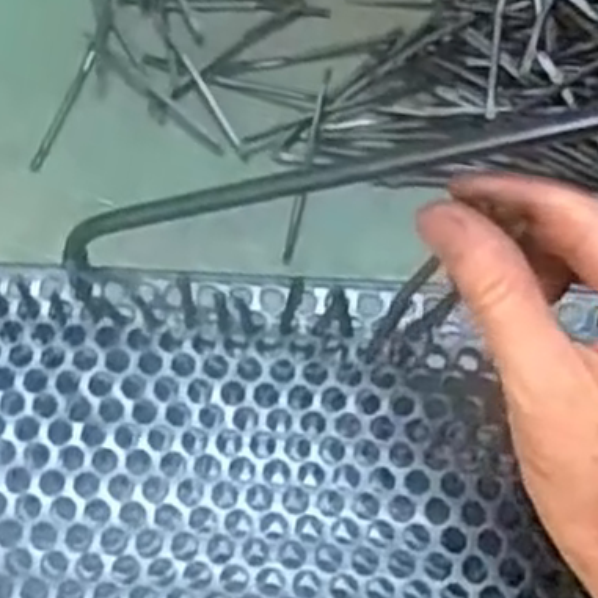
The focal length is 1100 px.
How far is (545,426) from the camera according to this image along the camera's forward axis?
0.994ft

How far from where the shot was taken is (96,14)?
0.55m

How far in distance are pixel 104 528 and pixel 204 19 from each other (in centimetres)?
27.9

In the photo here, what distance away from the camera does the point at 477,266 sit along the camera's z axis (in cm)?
30.7

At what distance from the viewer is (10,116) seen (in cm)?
52.7

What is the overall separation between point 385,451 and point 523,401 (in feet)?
0.28

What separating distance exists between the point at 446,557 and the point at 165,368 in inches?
4.45

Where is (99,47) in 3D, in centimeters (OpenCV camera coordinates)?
(-10.1, -12.7, 53.8)

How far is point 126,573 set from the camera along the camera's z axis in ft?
1.20

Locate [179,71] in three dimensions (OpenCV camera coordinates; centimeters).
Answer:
(-5.9, -11.3, 53.2)

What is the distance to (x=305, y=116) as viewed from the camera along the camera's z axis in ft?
1.71

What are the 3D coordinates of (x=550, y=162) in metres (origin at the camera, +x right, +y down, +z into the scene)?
(0.114, -0.063, 0.504)

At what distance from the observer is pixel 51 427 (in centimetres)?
38.3

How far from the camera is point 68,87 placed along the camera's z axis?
20.90 inches

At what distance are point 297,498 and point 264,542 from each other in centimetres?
1.8

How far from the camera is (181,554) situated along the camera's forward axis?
0.37 metres
